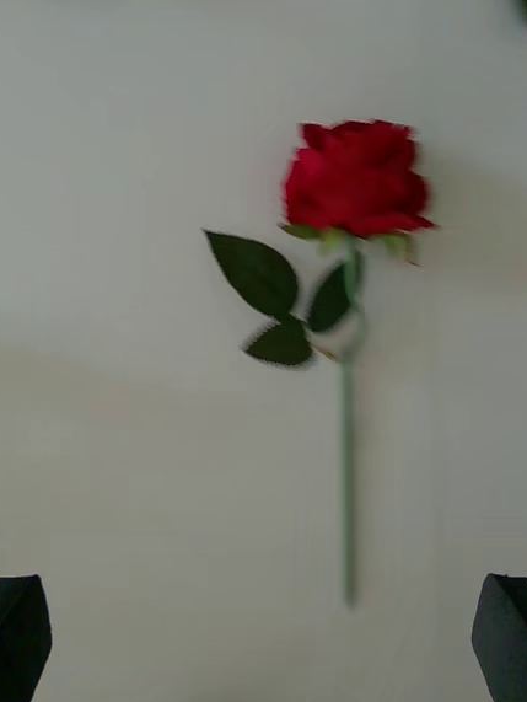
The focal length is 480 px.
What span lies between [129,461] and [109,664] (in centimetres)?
16.4

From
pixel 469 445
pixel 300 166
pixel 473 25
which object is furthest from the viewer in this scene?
pixel 469 445

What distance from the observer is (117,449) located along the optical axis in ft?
1.08

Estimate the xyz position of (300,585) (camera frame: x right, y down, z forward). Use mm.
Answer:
(28, 179, 364)

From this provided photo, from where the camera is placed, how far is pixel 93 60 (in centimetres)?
28.6

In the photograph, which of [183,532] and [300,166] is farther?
[183,532]

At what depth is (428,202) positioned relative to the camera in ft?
0.93

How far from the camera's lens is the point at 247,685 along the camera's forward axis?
375 millimetres

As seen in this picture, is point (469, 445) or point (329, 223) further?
point (469, 445)

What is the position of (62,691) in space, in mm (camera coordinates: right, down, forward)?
(-151, 257, 358)

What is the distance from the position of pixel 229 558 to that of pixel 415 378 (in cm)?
19.0

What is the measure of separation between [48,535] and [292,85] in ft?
1.12

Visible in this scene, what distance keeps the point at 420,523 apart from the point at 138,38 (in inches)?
15.07

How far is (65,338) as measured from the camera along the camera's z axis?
313 millimetres

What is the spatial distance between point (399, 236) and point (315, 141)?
8.9 centimetres

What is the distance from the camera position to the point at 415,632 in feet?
1.26

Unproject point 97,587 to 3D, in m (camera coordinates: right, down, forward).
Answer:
(-0.120, 0.171, 0.346)

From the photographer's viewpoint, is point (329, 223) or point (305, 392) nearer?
point (329, 223)

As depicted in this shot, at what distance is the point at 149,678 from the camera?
0.36 meters

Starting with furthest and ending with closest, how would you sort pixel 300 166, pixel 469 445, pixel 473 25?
pixel 469 445, pixel 473 25, pixel 300 166

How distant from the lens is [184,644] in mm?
362

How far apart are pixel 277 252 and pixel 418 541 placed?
0.24 m

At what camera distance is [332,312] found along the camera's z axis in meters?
0.33
